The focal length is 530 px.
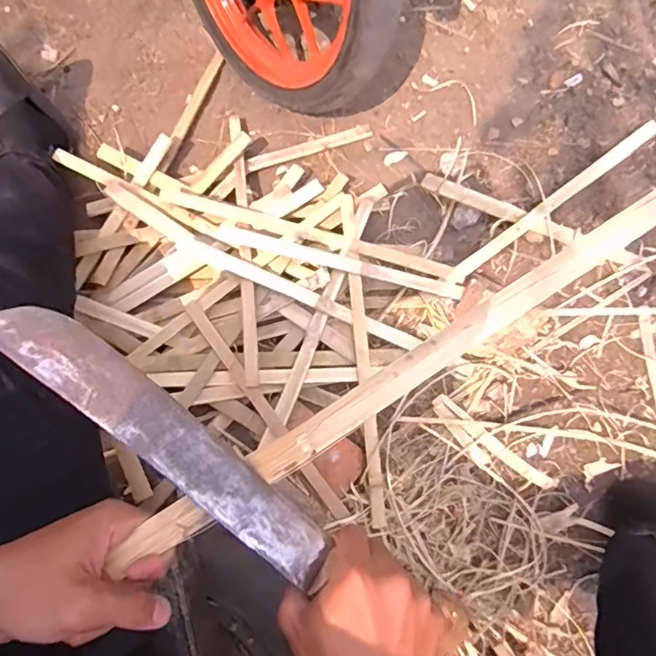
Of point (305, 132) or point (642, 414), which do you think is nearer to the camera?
point (642, 414)

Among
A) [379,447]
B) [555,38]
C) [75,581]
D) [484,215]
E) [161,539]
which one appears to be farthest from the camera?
[555,38]

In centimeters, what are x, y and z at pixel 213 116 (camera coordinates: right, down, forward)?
(-21.7, -40.0, 101.0)

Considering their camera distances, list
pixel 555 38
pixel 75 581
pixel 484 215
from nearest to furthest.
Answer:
pixel 75 581, pixel 484 215, pixel 555 38

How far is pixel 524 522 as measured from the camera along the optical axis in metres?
0.808

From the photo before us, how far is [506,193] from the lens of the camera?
0.942 meters

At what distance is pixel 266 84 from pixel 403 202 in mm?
328

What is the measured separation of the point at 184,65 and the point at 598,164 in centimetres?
78.8

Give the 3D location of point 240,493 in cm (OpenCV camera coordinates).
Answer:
(-5.7, 10.8, 34.6)

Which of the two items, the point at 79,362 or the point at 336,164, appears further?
the point at 336,164

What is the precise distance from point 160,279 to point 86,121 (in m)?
0.381

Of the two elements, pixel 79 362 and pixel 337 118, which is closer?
pixel 79 362

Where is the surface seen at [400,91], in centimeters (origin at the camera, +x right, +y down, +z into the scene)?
(13.7, -44.7, 101.4)

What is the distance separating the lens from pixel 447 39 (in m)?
1.049

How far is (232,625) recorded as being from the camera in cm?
62.8

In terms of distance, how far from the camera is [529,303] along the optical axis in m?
0.402

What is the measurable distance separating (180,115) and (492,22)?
0.636 m

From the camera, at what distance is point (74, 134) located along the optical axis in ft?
3.255

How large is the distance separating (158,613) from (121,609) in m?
0.031

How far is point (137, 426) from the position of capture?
1.066 ft

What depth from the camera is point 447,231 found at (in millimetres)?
926

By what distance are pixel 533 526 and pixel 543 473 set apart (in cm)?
8.0

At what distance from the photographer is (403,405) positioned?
32.26 inches
